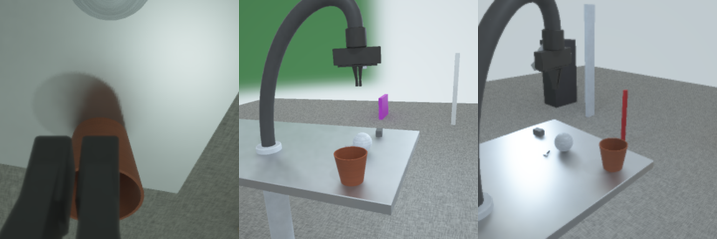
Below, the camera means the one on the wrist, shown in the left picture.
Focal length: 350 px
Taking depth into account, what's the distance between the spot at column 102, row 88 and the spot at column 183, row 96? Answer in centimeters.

Somewhere around 8 centimeters.

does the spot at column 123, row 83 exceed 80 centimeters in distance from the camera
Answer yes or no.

No.

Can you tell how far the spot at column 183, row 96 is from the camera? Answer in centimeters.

About 36 centimeters from the camera.

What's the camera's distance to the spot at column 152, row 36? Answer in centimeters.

The depth is 31 centimeters.

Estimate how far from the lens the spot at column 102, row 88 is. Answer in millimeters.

I'd say 352 millimeters.

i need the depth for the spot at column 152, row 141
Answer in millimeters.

403 millimeters, roughly.

